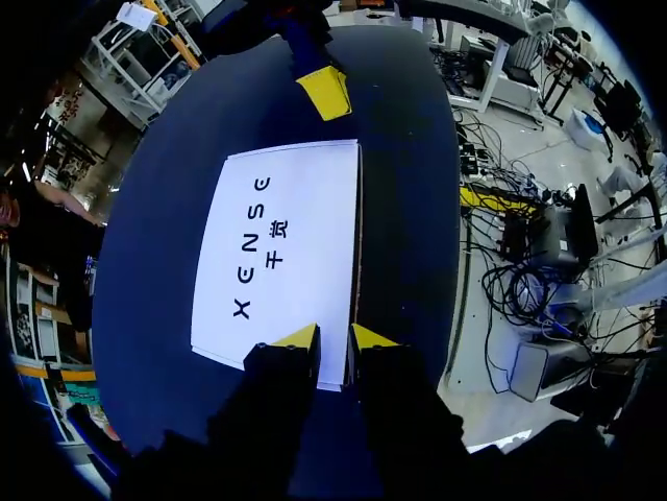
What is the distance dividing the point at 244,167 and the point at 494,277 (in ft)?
3.104

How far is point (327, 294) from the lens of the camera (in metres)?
0.145

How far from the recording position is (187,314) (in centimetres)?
20.4

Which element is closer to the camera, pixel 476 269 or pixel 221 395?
pixel 221 395

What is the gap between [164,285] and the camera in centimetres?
22.2

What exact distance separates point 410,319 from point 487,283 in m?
0.804

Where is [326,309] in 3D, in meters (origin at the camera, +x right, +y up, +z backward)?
(-0.006, -0.043, -0.142)

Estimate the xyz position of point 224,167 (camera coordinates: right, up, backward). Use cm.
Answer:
(-11.4, 8.0, -19.7)

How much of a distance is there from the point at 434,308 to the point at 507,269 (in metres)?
0.849

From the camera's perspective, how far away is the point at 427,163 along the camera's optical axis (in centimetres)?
20.0

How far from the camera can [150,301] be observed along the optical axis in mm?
221

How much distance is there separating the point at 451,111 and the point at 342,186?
0.201m

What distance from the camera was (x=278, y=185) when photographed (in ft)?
0.570

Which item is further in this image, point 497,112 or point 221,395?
point 497,112

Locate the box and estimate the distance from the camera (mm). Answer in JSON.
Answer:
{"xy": [282, 251], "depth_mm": 158}

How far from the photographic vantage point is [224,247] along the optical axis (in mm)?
171

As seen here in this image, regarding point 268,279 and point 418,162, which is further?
point 418,162

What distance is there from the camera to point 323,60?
10.3 centimetres
